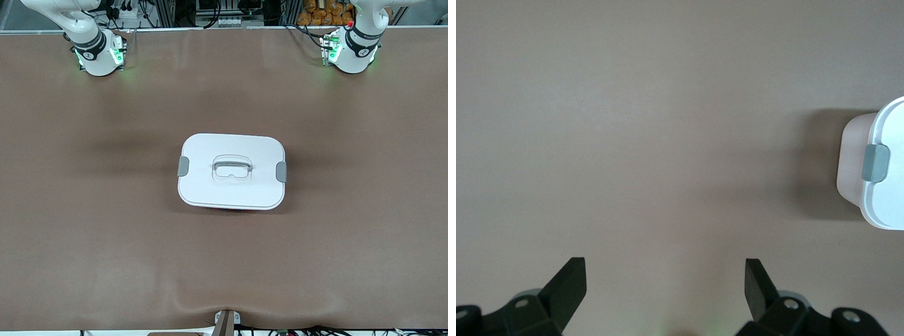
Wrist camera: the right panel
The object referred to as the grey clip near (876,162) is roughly 0.068 m long.
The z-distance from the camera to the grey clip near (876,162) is 0.464 m.
